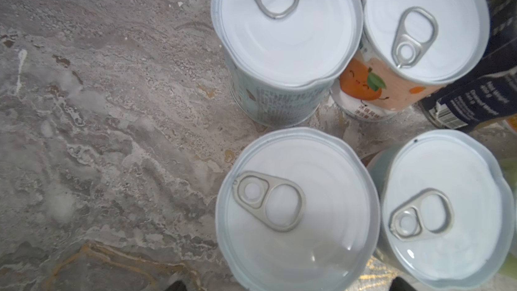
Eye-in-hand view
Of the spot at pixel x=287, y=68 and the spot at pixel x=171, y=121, the spot at pixel x=287, y=68 is higher.
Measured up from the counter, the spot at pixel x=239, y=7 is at 6.0 centimeters.
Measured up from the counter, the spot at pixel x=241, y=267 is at 6.3 centimeters.
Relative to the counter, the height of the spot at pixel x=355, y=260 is 6.5 centimeters.
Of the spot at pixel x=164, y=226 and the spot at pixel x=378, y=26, the spot at pixel x=164, y=226 is lower.
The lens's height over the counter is 15.5 centimeters.
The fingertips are 5.7 centimeters off the counter.
